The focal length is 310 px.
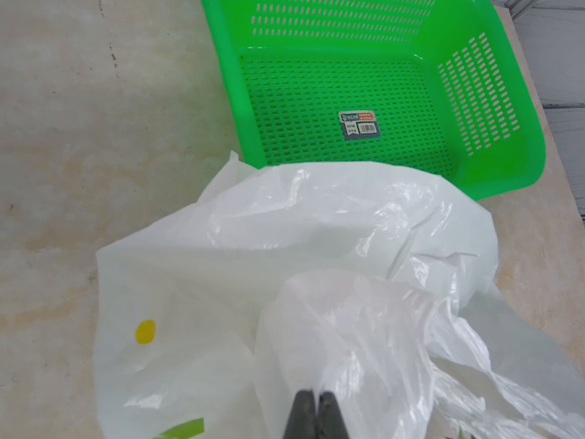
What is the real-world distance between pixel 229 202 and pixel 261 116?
0.706 feet

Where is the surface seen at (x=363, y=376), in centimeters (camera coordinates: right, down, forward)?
(2.5, 5.1, 10.5)

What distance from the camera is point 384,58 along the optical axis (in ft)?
1.394

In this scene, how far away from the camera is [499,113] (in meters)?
0.376

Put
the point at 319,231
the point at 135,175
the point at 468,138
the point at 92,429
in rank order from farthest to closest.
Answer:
the point at 468,138 → the point at 135,175 → the point at 92,429 → the point at 319,231

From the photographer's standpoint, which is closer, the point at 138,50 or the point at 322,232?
the point at 322,232

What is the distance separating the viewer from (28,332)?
22.6 cm

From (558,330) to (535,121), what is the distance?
0.973 ft

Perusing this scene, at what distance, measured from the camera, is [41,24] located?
0.282 meters

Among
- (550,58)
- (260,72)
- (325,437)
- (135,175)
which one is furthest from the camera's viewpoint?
(550,58)

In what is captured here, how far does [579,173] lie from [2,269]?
0.840m

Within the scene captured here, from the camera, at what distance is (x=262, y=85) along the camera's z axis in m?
0.342

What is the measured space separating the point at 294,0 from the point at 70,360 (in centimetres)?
36.0

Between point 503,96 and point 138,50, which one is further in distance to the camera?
point 503,96

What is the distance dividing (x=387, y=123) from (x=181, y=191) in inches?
10.60

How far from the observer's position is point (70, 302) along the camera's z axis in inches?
9.38

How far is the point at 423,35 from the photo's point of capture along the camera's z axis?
415 millimetres

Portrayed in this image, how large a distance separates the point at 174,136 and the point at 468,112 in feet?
1.215

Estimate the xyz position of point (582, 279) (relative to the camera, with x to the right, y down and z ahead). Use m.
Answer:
(0.485, 0.092, 0.486)

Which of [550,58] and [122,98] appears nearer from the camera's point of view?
[122,98]

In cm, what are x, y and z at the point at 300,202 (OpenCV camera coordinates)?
(0.4, -0.7, 14.3)

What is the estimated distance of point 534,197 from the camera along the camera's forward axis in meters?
0.486

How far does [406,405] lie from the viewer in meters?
0.104
